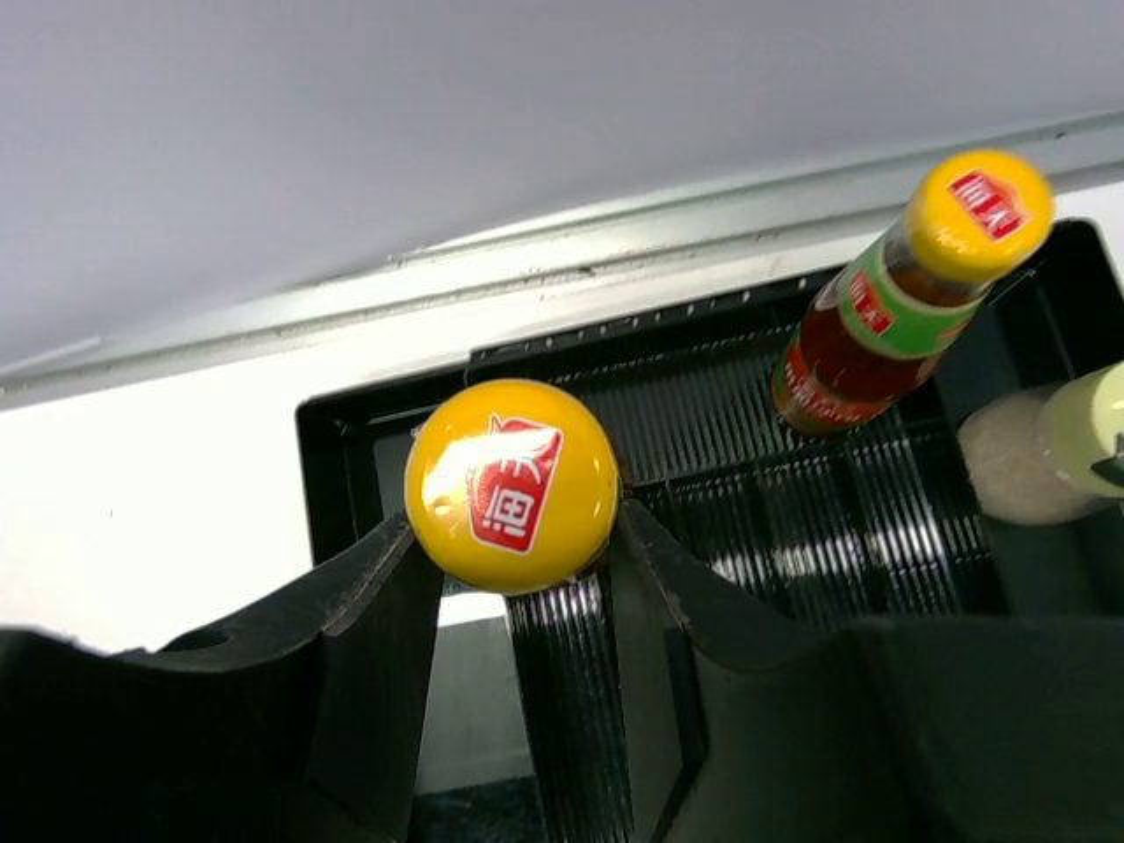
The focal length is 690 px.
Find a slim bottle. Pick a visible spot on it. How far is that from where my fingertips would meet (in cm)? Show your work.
Where the fingertips would meet: pixel (529, 510), depth ~ 14.9 cm
Slim bottle: pixel (511, 483), depth ~ 10.1 cm
Forward = object depth - fingertip depth = 10.1 - 14.9 = -4.8 cm
Right of the fingertips ~ -0.1 cm
Down from the fingertips ~ -0.9 cm
Distance = sqrt(forward**2 + right**2 + down**2) = sqrt((-4.8)**2 + (-0.1)**2 + (-0.9)**2) = 4.9 cm
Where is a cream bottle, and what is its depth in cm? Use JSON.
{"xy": [1037, 457], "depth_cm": 27.5}
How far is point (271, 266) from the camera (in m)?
0.400
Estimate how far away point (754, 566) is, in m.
0.338
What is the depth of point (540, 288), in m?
0.415
